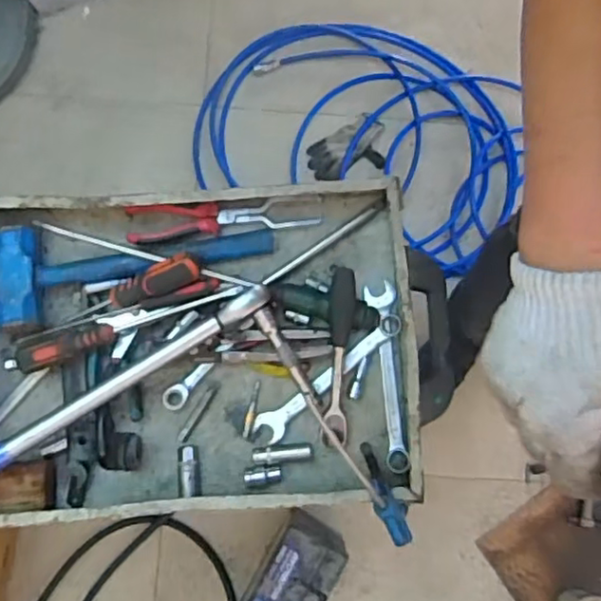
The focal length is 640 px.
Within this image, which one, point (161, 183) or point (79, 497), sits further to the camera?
point (161, 183)

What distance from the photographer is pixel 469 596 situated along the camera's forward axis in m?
1.35

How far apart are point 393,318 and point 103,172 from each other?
3.064ft

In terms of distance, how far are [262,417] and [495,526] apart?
0.86 m

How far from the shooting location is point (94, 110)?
147.4cm

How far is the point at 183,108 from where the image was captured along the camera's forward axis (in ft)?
4.92

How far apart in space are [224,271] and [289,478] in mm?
241

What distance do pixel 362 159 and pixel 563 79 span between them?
1.14m

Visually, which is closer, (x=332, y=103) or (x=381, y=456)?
(x=381, y=456)

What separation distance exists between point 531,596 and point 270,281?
1015 millimetres

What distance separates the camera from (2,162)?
1.44 metres

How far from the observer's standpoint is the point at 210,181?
1.44 meters

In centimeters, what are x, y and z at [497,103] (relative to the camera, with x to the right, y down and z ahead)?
(46.4, -46.1, 147.1)

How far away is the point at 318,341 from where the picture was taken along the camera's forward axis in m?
0.71

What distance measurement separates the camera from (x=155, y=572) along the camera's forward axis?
4.478ft

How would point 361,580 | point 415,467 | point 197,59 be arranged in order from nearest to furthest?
point 415,467
point 361,580
point 197,59

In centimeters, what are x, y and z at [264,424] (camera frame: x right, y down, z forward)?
(-4.0, 13.7, 72.4)

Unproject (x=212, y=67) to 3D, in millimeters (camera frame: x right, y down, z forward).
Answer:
(-212, -559, 1526)

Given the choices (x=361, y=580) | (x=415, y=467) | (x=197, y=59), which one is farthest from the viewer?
(x=197, y=59)

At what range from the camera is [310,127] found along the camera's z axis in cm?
146.4

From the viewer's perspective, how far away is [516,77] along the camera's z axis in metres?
1.47

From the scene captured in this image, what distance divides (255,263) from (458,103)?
3.100 feet

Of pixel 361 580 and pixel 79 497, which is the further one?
pixel 361 580
